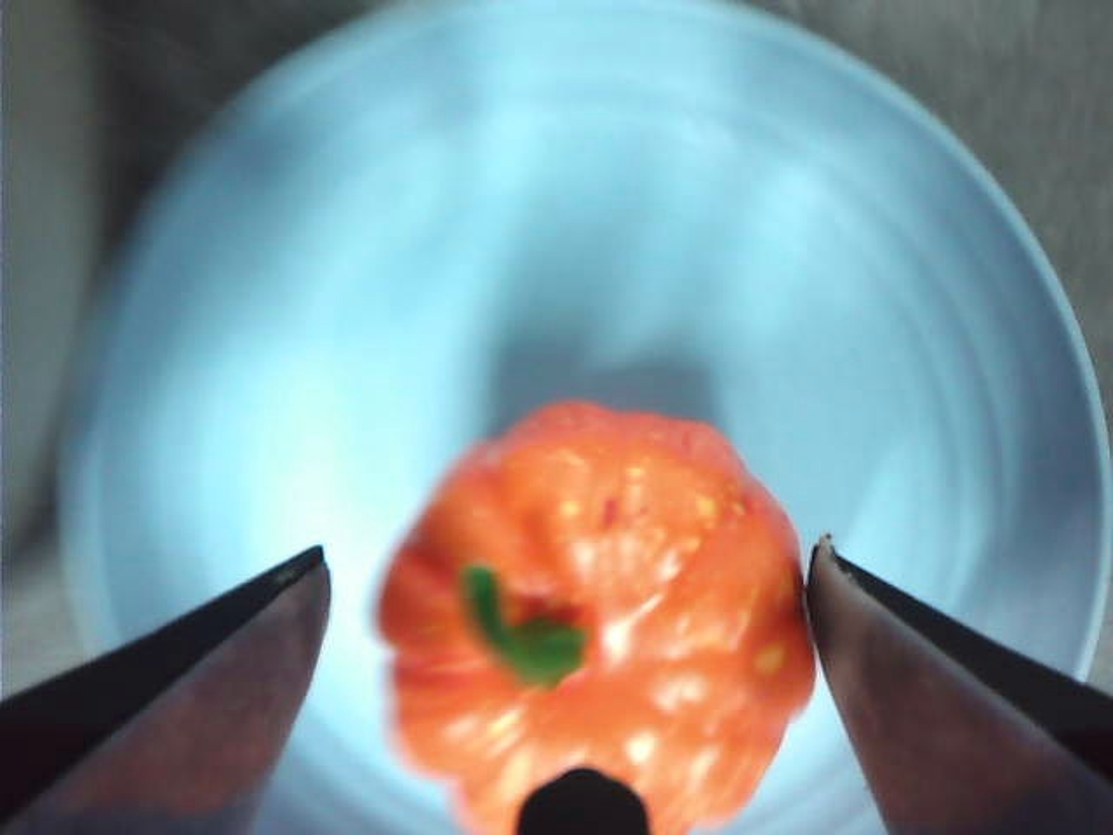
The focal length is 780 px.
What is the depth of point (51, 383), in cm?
14.6
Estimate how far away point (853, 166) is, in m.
0.156
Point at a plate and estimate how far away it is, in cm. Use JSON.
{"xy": [574, 263], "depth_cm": 17.4}
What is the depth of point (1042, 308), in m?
0.148
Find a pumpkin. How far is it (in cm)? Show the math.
Position in the image: (600, 627)
Edge pixels: (376, 618), (802, 618)
Size in pixels = 802 - 376 = 426 px
True size ~ 7.0 cm
Distance from the camera = focal length * true size / size in pixels = 780 * 7.0 / 426 = 12.8 cm
